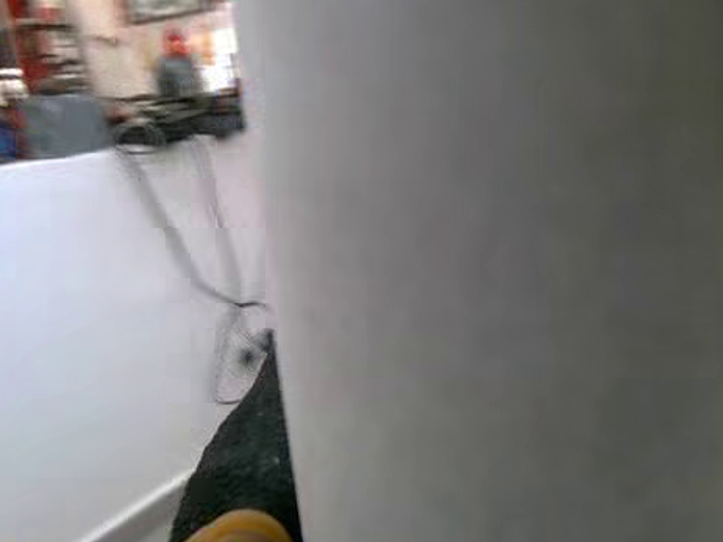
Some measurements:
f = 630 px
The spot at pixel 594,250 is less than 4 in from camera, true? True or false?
true
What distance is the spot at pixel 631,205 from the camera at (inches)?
1.6 in
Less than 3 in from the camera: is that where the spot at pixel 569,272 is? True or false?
true
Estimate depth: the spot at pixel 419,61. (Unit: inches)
1.7 in
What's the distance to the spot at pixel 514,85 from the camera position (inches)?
1.6 in
